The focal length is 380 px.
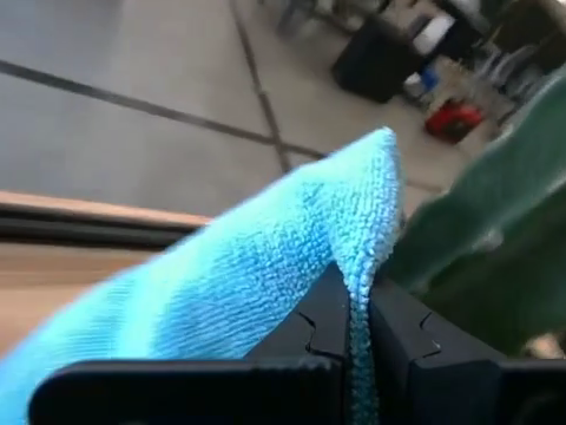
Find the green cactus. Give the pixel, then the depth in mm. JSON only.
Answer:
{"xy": [553, 201], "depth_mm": 108}

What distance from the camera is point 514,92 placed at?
401.0 cm

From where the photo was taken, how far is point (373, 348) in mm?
79

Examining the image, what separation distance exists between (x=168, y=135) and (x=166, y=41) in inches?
32.98

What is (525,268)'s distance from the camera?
0.120m

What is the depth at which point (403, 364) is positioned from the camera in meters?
0.060

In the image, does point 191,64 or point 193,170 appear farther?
point 191,64

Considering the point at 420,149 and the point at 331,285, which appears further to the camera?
the point at 420,149

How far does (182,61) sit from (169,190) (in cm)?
103.9

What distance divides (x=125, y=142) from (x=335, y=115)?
169.2cm

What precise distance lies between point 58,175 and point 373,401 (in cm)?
165.0

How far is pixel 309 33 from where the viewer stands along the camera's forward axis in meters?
3.692

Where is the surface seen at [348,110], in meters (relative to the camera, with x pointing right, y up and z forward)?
(0.546, 0.843, 3.127)

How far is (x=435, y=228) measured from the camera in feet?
0.461

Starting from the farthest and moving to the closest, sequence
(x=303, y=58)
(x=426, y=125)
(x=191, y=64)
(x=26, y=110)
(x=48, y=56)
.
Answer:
(x=426, y=125) > (x=303, y=58) > (x=191, y=64) > (x=48, y=56) > (x=26, y=110)

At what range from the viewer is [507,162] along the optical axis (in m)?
0.123

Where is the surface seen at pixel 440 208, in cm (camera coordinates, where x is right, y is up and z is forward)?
(6.0, 0.2, 14.0)

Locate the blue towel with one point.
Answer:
(282,266)

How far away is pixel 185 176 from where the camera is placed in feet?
5.876
